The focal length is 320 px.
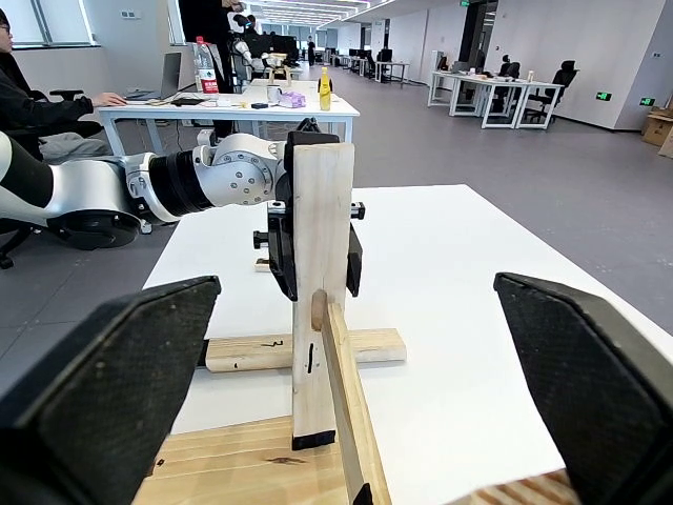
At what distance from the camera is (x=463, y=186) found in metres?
0.777

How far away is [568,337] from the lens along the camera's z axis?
6.5 centimetres

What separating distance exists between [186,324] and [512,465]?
12.04 inches

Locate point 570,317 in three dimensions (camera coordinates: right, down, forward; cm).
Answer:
(4.4, 1.0, 6.4)

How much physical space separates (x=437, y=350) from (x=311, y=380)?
18.6 centimetres

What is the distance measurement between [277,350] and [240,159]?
0.193 m

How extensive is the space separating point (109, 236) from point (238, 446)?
0.711 feet

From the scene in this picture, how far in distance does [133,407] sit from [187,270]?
46.8 centimetres

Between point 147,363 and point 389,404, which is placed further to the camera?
point 389,404

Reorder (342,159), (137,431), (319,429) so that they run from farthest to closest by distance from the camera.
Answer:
(319,429)
(342,159)
(137,431)

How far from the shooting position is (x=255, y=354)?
0.333 m

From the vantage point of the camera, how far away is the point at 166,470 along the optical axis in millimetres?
257

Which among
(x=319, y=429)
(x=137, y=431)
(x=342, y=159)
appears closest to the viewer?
(x=137, y=431)

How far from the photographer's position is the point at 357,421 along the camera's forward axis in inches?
5.67

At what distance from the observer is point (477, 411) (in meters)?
0.312

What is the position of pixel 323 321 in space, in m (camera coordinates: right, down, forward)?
(-0.017, 0.037, 0.216)

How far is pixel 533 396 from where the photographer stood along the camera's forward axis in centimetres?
7.9

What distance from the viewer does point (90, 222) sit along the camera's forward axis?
27.2cm

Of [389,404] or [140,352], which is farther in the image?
[389,404]

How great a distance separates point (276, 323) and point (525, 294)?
0.347m

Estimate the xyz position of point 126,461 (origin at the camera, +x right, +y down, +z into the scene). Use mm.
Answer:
(-44, 39, 63)

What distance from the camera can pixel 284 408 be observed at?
0.304 m
